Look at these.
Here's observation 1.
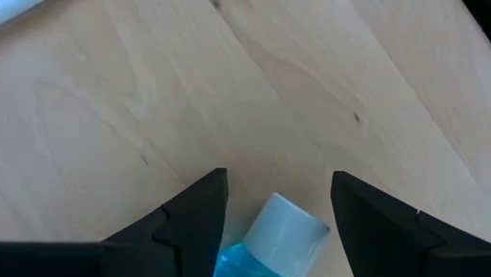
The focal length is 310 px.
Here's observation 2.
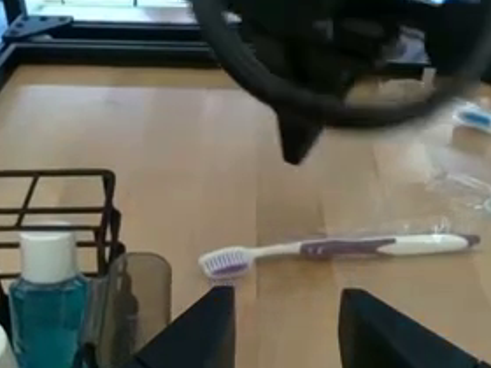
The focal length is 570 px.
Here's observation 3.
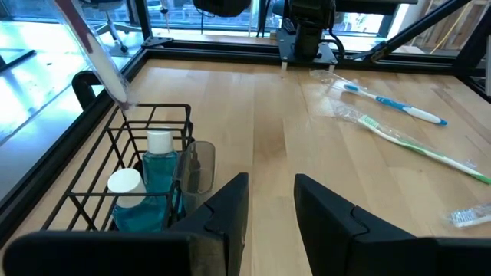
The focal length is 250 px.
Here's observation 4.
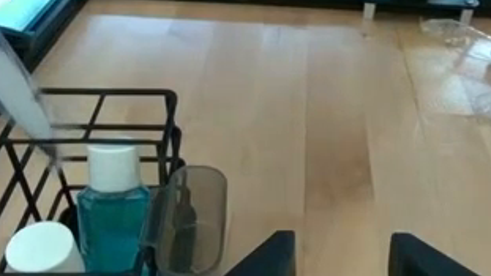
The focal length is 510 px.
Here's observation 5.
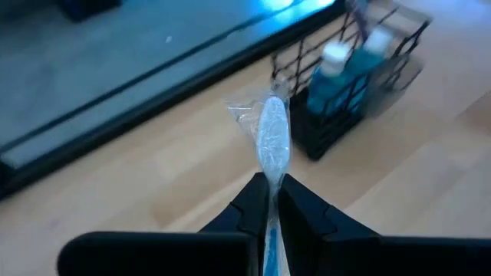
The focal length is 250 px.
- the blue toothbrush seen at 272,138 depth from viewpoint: 10.2 centimeters
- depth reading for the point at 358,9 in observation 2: 24.5 centimeters
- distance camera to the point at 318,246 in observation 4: 31.0 centimeters
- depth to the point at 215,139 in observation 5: 31.1 centimeters
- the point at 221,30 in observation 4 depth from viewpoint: 52.8 centimeters
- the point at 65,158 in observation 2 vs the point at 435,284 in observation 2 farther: the point at 65,158 in observation 2
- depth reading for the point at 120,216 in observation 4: 23.5 centimeters
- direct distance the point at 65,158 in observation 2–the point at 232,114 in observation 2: 15.1 centimeters
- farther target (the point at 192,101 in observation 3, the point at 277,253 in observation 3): the point at 192,101 in observation 3
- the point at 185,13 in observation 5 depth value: 210.4 centimeters
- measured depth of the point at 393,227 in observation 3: 6.2 centimeters
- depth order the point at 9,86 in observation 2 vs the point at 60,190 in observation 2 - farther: the point at 9,86 in observation 2
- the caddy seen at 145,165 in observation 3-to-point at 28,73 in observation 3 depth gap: 190.4 centimeters
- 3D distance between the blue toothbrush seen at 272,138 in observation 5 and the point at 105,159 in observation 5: 28.1 centimeters
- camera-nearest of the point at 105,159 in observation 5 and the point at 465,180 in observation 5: the point at 465,180 in observation 5
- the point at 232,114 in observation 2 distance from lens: 51.1 centimeters
